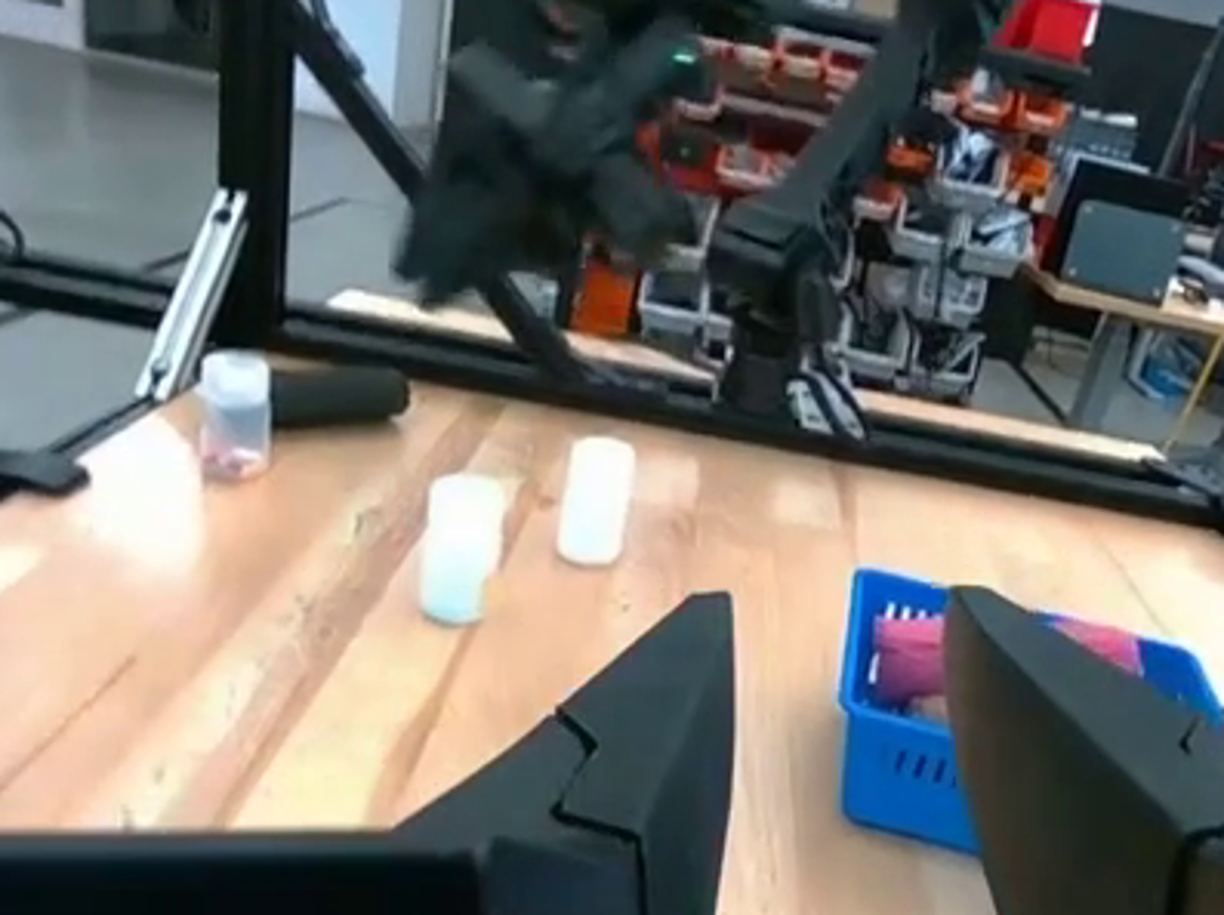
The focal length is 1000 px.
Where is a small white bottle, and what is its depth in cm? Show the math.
Position in the image: (235, 420)
Edge pixels: (234, 352), (234, 479)
Apparent size = 479 - 352 = 127 px
True size ≈ 6.8 cm
Distance = focal length * true size / apparent size = 1000 * 6.8 / 127 = 53.5 cm
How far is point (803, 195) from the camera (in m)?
0.674
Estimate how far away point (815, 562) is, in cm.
57.5
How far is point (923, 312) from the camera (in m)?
2.343
